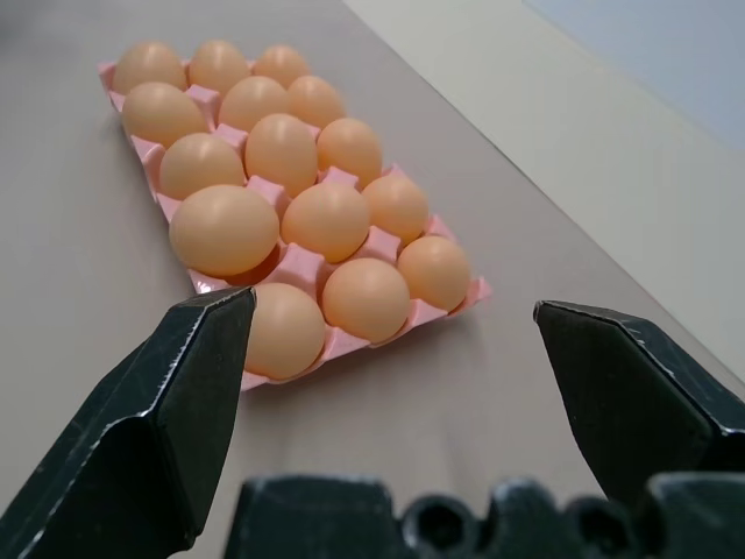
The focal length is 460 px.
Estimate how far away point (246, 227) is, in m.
0.197
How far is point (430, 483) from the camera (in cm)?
18.6
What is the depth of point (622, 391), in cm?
7.2
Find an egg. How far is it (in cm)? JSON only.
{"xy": [224, 230], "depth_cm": 19.2}
